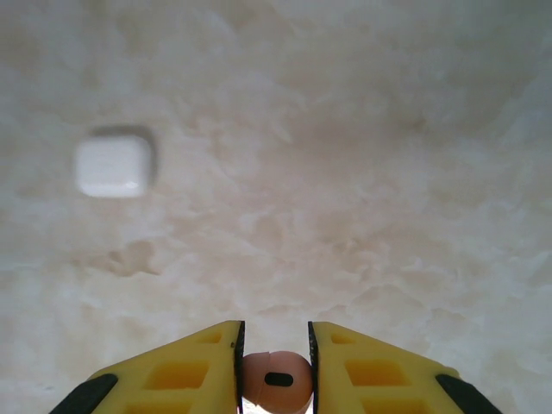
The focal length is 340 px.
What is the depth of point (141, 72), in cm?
25.9
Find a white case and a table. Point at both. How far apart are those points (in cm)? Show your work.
White case: pixel (114, 164), depth ≈ 23.8 cm
Table: pixel (388, 172), depth ≈ 21.5 cm
Offset in the image plane ≈ 18.5 cm
Depth offset = 23.8 - 21.5 = 2.3 cm
Distance = sqrt(offset in the image plane^2 + depth offset^2) = sqrt(18.5^2 + 2.3^2) = 18.6 cm
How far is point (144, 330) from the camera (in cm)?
25.0
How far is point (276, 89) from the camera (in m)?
0.23
